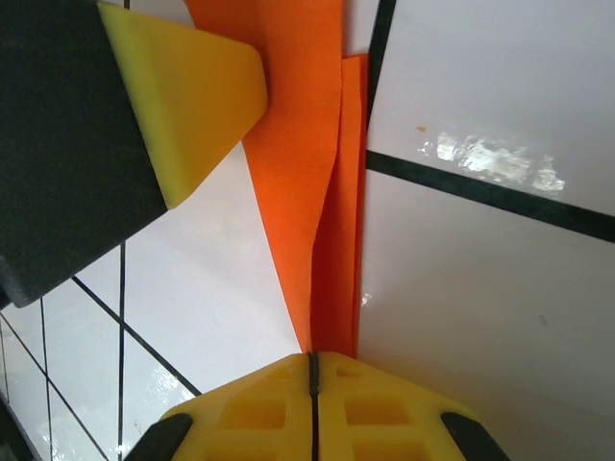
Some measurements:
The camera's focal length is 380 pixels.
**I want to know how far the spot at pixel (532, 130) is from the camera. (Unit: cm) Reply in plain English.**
I'd estimate 6.3cm.

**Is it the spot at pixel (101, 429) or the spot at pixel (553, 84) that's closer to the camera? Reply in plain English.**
The spot at pixel (553, 84) is closer to the camera.

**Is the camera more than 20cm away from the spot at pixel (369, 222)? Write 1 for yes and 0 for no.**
0

